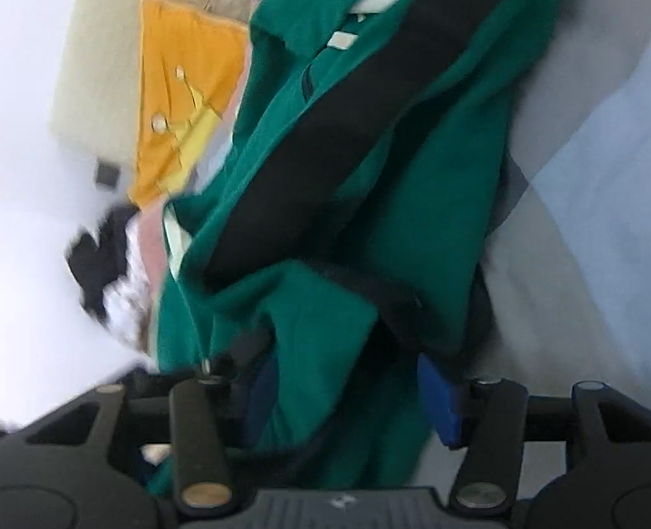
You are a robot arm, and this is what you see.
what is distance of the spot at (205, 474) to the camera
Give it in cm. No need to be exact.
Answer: Close to 6 cm.
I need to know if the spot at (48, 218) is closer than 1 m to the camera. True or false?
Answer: false
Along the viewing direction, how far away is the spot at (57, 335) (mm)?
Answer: 1438 mm, roughly.
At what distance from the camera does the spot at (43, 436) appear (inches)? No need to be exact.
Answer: Approximately 3 in.
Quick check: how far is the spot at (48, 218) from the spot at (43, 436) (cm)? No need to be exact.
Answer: The distance is about 189 cm.
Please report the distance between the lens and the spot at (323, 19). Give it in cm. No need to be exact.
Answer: 35 cm or so.
